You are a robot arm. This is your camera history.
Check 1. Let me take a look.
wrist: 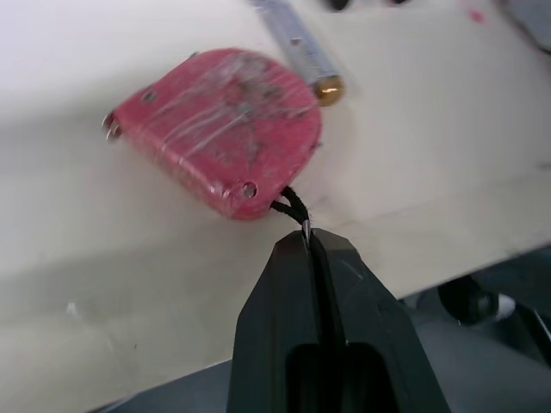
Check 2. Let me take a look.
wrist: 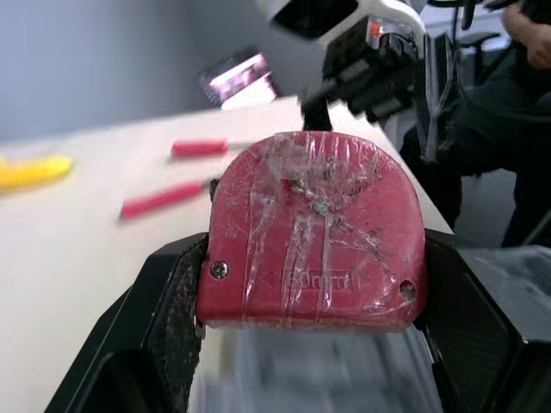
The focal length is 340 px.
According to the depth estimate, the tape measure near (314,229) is 84 mm from the camera.
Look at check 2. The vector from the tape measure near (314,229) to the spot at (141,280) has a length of 41 mm.
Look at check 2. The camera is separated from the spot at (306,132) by 100 mm.
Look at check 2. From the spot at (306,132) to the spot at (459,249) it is 51 mm.
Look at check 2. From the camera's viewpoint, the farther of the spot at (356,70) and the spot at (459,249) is the spot at (356,70).
